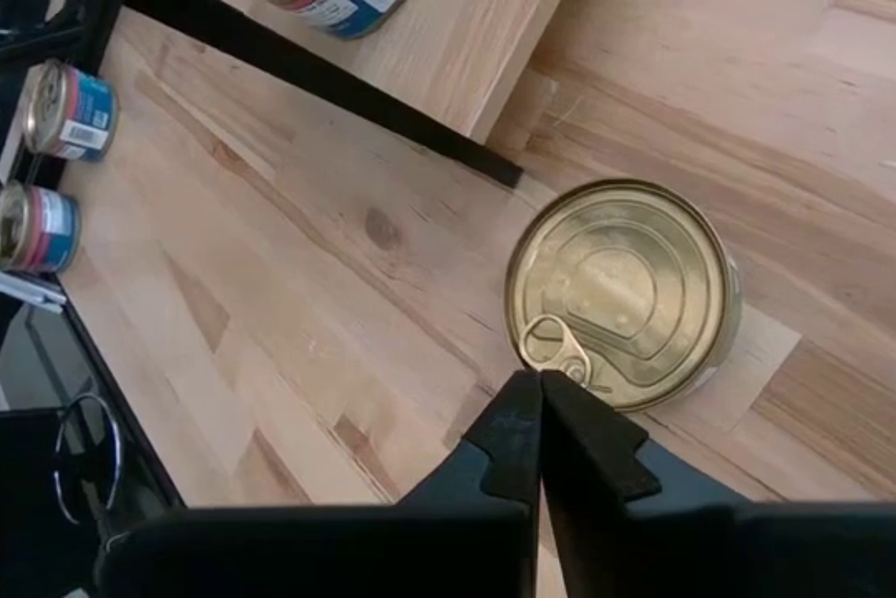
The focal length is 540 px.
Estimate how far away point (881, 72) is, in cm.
18.3
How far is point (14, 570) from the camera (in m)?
1.782
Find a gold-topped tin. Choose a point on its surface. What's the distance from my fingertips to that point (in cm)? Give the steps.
Where the fingertips would meet: at (544, 391), depth ≈ 10.9 cm
Gold-topped tin: at (624, 296), depth ≈ 19.4 cm
Forward = object depth - fingertip depth = 19.4 - 10.9 = 8.5 cm
Right of the fingertips ≈ 3.7 cm
Down from the fingertips ≈ -2.0 cm
Total distance = √(forward² + right² + down²) = √(8.5² + 3.7² + (-2.0)²) = 9.5 cm
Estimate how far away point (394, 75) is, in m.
0.246
